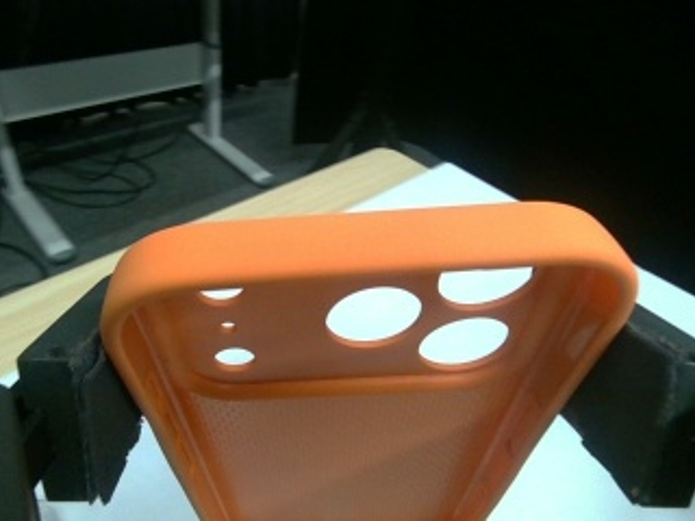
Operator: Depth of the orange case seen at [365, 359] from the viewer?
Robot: Looks like 3.3 in.
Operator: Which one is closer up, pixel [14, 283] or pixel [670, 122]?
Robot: Pretty sure it's pixel [670, 122].
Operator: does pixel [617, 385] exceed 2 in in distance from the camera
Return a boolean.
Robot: True
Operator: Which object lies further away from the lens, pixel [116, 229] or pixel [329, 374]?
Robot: The more distant is pixel [116, 229].
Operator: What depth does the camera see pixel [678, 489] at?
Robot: Pixel [678, 489] sits about 2.9 in away.
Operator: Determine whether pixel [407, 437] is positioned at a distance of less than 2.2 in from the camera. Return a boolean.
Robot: False
